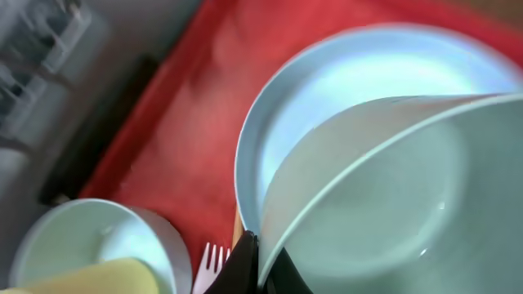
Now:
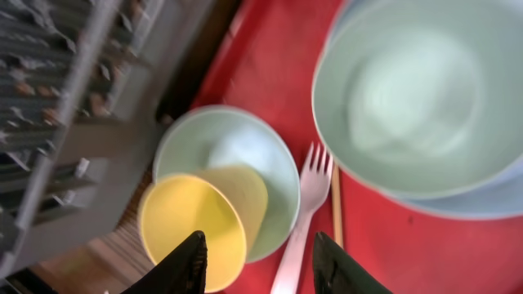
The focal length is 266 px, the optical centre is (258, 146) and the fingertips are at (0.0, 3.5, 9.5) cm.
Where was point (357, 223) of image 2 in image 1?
out of view
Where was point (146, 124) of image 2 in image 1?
[24, 208]
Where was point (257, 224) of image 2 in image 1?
out of view
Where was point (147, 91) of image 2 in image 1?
[24, 175]
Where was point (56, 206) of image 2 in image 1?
out of view
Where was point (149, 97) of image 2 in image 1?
[28, 180]
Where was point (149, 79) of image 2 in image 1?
[27, 162]
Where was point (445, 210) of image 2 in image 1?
out of view
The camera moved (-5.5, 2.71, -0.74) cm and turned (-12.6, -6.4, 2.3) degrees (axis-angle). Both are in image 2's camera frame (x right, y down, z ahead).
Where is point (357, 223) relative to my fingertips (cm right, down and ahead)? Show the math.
Same point in image 1: out of view, so can't triangulate
Depth ≈ 21.4 cm
Right of the camera = (x - centre x) * depth / focal length = (357 - 258) * 21.4 / 266 = 8.0 cm
Down from the camera = (y - centre y) * depth / focal length = (223 - 146) * 21.4 / 266 = 6.2 cm
Offset = (right, down, depth) - fingertips = (8.0, 6.2, 21.4) - (0.0, 3.5, 9.5) = (8.0, 2.7, 11.9) cm
Would closing now pinch that exact spot? no
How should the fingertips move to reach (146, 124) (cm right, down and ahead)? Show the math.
Same point in image 1: (24, 208)
Lens distortion: small
With the camera's turn undone = (24, 208) rotated by (12.6, 6.4, -2.3) degrees = (79, 154)
Shift in x = 79 - 146 = -67 px
Pixels from centre = 79 - 258 = -179 px
Depth = (focal length * move right - pixels from centre * move ahead) / shift = (266 * (-5.5) - (-179) * (-0.74)) / (-67) = (-1463 - 132.46) / (-67) = -1595.46 / (-67) = 23.8 cm
Right of the camera = (x - centre x) * depth / focal length = (146 - 258) * 23.8 / 266 = -10.0 cm
Down from the camera = (y - centre y) * depth / focal length = (124 - 146) * 23.8 / 266 = -2.0 cm
Offset = (right, down, depth) - fingertips = (-10.0, -2.0, 23.8) - (0.0, 3.5, 9.5) = (-10.0, -5.5, 14.3) cm
Would closing now pinch that exact spot? no
